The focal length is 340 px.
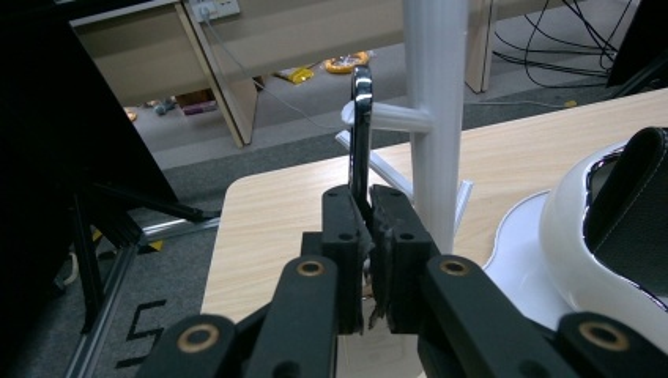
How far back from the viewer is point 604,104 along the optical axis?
0.423 metres

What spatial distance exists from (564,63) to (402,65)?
82.9 centimetres

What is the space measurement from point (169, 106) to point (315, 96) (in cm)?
94.9

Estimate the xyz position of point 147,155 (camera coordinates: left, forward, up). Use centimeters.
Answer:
(60.6, 110.3, 11.1)

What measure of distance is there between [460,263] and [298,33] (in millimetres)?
1505

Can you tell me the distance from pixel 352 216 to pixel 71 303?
1386mm

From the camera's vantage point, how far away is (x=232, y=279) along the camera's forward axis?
32.7cm

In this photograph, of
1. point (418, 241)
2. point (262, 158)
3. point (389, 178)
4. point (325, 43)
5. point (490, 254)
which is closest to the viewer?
point (418, 241)

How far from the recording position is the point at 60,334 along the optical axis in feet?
3.379

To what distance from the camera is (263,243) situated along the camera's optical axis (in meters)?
0.355

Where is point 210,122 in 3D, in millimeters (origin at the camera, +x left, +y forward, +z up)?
(706, 1946, 384)

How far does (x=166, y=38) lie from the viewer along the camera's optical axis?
52.49 inches

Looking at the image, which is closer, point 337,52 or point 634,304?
point 634,304

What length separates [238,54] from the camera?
1.422 meters

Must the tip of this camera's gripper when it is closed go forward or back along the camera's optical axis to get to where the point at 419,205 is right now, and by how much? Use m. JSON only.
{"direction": "forward", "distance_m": 0.044}

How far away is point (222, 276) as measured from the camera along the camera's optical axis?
1.090ft

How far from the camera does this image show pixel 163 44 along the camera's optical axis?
4.416 ft

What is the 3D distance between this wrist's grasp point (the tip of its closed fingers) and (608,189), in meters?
0.152

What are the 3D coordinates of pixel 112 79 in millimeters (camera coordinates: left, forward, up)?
(912, 1397, 453)

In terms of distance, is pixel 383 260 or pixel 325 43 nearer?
pixel 383 260

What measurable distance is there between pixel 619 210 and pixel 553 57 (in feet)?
6.513

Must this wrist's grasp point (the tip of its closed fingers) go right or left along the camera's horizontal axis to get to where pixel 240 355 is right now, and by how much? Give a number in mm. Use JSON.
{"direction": "left", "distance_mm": 26}

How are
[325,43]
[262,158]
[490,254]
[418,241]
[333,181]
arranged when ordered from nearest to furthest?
[418,241] → [490,254] → [333,181] → [325,43] → [262,158]

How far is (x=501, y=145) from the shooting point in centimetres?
40.1

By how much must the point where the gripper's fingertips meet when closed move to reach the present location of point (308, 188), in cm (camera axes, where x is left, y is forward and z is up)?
(4.1, 29.6, 0.9)

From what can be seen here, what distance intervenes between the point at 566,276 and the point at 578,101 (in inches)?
63.50

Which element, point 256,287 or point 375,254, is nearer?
point 375,254
